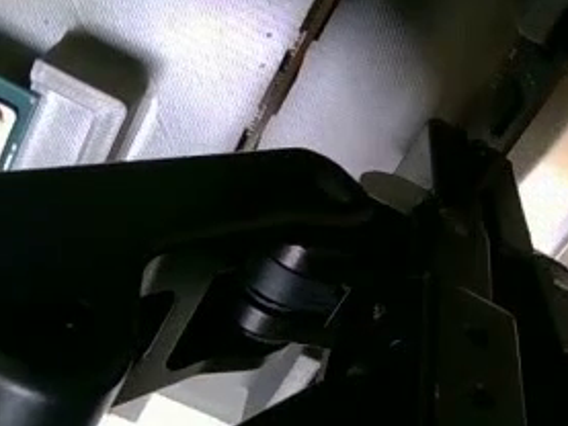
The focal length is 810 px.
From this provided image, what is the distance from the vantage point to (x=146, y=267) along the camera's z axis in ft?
0.29

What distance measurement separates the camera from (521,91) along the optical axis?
0.513 ft

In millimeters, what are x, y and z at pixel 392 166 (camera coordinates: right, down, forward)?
(22, -9, 164)

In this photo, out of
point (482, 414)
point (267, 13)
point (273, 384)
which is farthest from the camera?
point (273, 384)

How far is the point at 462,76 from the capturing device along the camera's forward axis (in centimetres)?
15.3

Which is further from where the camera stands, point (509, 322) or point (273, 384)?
point (273, 384)

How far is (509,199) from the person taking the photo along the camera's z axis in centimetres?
13.3

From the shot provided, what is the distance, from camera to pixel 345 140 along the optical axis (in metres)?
0.16

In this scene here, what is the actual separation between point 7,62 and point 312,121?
0.06 meters

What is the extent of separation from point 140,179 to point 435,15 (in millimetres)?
74

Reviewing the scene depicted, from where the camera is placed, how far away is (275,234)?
0.10 m

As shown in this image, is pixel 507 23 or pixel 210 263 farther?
pixel 507 23

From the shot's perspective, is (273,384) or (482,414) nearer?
(482,414)

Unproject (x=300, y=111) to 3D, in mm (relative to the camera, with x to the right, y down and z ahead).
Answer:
(4, -20, 160)

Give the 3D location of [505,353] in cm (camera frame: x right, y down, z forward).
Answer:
(2.5, 1.6, 8.8)

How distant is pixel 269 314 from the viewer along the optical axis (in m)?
0.11

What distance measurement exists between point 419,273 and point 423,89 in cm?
5.9

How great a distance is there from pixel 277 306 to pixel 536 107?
7.2 centimetres

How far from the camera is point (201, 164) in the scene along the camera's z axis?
10.6 centimetres

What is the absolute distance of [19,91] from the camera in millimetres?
154

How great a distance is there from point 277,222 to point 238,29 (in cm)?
5.9

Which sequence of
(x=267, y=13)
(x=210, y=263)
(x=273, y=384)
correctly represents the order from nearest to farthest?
(x=210, y=263), (x=267, y=13), (x=273, y=384)

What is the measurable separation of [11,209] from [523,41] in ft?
0.33
